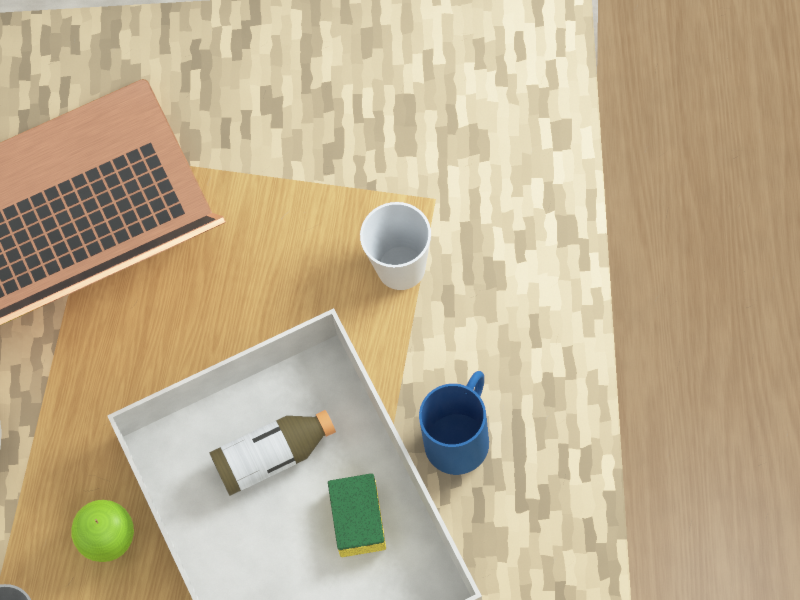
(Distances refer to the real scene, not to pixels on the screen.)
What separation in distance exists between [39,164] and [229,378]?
394mm

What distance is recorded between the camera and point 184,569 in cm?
294.8

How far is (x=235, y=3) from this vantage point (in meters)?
3.255

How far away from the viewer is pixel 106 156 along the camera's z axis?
3170 millimetres

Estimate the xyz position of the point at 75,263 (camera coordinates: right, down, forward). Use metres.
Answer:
(-0.406, -0.046, 3.117)

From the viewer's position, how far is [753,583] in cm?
378.1

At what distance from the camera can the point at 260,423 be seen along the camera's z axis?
119.32 inches

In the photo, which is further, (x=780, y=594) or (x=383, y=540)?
(x=780, y=594)

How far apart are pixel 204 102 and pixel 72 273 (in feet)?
0.940

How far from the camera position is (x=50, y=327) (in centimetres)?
310.1

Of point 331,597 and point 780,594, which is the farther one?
point 780,594

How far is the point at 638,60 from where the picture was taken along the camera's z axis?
4124 millimetres

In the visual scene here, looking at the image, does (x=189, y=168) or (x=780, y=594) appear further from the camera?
(x=780, y=594)

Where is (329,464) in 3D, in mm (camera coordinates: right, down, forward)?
(-85, 199, 3005)

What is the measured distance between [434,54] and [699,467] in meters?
0.963

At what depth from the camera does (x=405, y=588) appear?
2.941 meters

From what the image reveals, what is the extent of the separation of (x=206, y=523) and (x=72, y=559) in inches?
6.54
